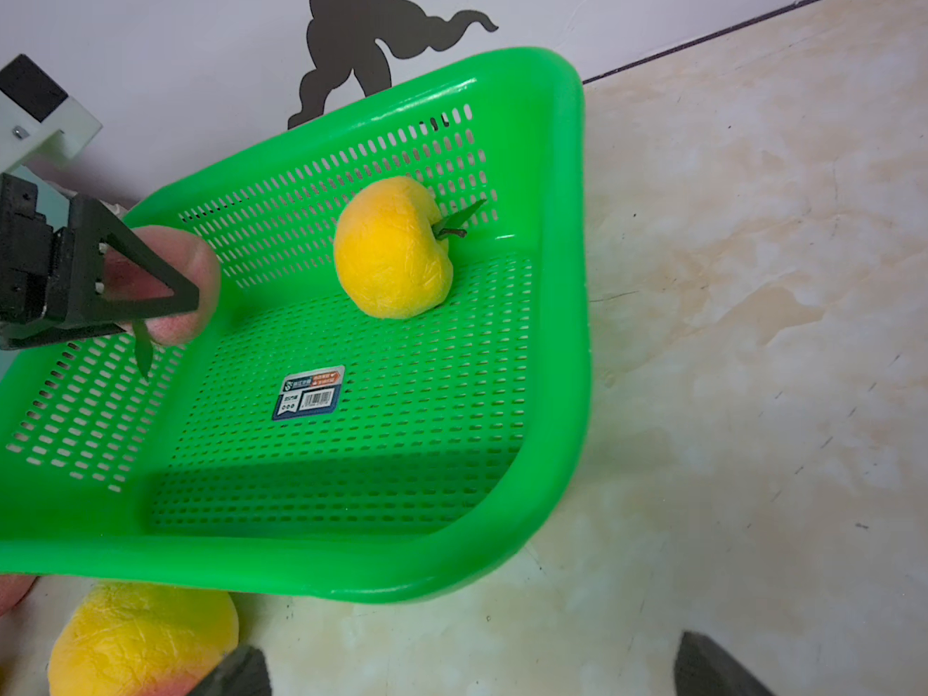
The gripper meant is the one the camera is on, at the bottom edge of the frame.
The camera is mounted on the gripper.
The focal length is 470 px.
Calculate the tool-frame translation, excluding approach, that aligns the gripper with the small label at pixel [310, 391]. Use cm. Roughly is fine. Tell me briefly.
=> You'd move 11 cm to the left and 5 cm down.
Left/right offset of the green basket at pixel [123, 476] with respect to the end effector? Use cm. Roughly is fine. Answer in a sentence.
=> The lateral offset of the green basket at pixel [123, 476] from the gripper fingertips is 25 cm to the left.
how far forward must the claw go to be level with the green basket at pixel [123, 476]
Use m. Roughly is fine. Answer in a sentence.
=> Looking down the gripper's axis, the fingertips are behind the green basket at pixel [123, 476] by 0.21 m.
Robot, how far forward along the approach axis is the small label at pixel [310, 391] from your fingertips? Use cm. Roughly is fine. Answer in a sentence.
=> Along the gripper's pointing direction, the small label at pixel [310, 391] lies ahead of the fingertips by 23 cm.
